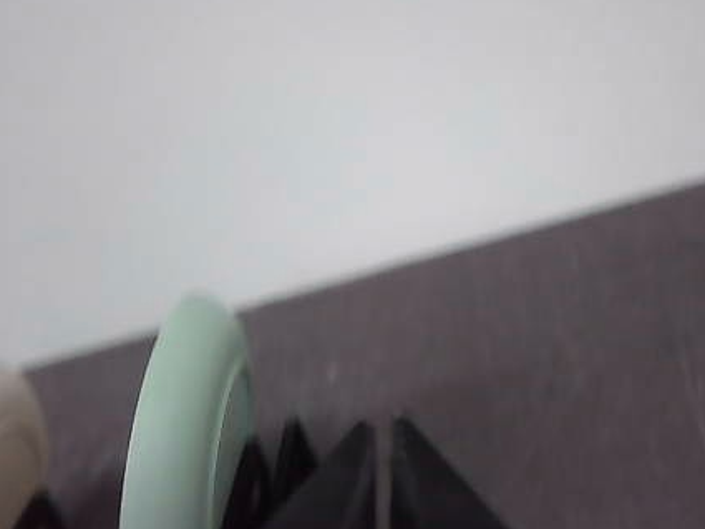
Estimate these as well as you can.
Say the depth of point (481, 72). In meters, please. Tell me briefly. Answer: The image puts point (481, 72) at a depth of 0.715 m.
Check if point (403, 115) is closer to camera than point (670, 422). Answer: Nope
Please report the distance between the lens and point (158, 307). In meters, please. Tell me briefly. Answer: The distance from the camera to point (158, 307) is 0.826 m.
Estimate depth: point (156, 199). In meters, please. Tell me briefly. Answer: In camera coordinates, point (156, 199) has a depth of 0.776 m.
